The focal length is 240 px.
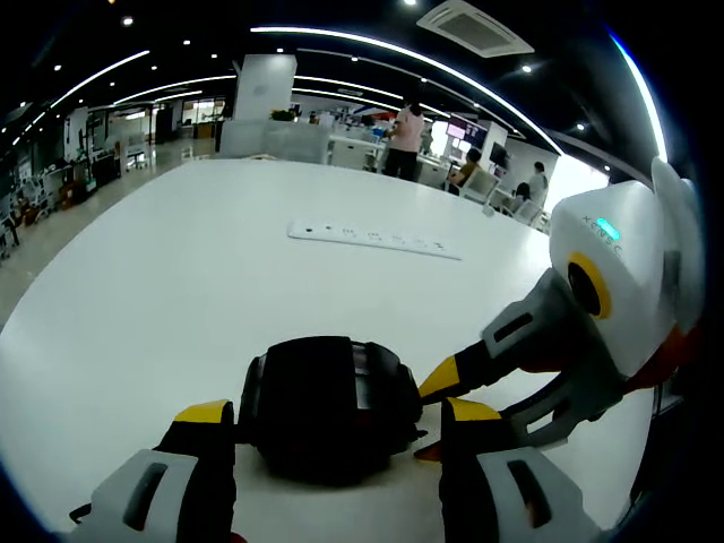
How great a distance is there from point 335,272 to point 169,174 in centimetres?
63.8

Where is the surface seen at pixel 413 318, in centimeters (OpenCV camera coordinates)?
(6.9, 3.3, 24.3)

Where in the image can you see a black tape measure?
(329, 401)

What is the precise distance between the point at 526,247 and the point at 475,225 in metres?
0.229

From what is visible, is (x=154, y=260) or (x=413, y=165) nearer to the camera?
(x=154, y=260)

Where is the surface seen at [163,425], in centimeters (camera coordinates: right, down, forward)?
(-12.3, 9.3, 10.4)

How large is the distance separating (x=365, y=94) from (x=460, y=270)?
660.9cm

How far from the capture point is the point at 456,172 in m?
2.848

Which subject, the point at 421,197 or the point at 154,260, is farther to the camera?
the point at 421,197

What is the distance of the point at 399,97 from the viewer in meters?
4.655

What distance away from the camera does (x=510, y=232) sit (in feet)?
2.334

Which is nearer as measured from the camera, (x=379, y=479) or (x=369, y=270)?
(x=379, y=479)

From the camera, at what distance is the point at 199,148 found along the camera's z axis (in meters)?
3.580

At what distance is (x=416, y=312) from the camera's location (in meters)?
0.250

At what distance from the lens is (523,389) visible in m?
0.186

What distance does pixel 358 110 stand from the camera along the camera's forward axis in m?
4.954

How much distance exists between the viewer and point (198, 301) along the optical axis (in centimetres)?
19.7

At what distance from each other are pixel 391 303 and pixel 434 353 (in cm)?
7.2
